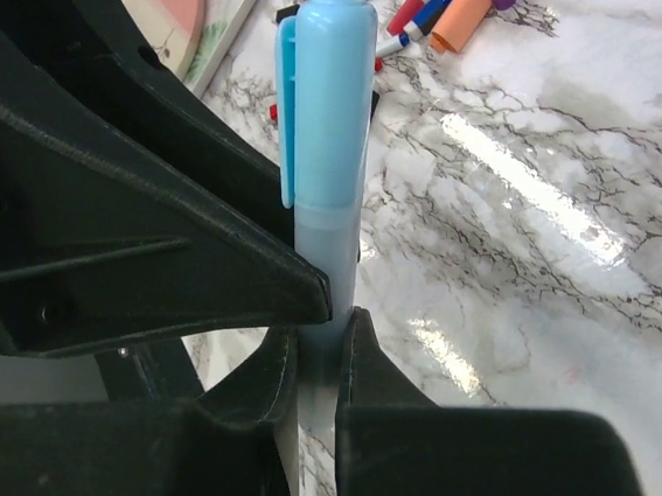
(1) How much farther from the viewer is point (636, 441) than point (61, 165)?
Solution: Close to 11.7 centimetres.
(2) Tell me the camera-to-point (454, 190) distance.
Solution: 29.8 centimetres from the camera.
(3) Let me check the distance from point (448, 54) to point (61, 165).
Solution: roughly 28.5 centimetres
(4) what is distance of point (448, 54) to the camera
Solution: I'd say 31.9 centimetres.
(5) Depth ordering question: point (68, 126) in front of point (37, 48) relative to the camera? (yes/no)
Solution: yes
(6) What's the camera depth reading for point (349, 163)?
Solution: Depth: 9.5 centimetres.
